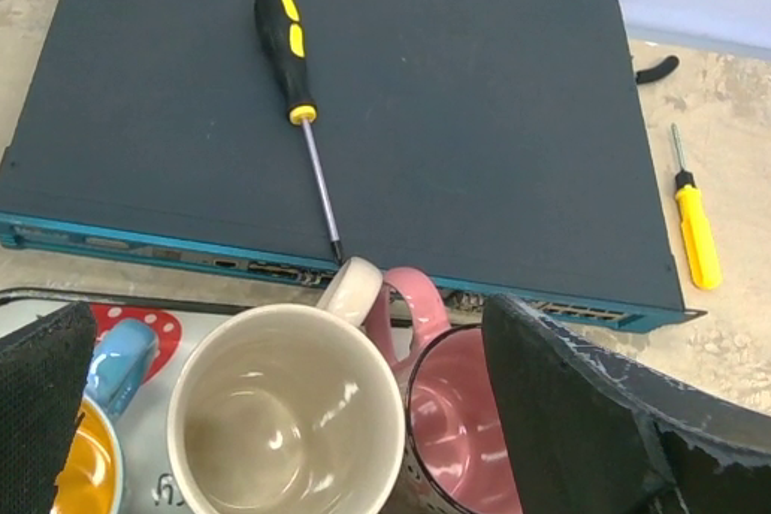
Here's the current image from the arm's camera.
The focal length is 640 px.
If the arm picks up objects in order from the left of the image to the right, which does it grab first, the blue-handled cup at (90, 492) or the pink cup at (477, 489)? The blue-handled cup
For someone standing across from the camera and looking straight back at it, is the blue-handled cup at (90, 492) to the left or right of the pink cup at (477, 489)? Right
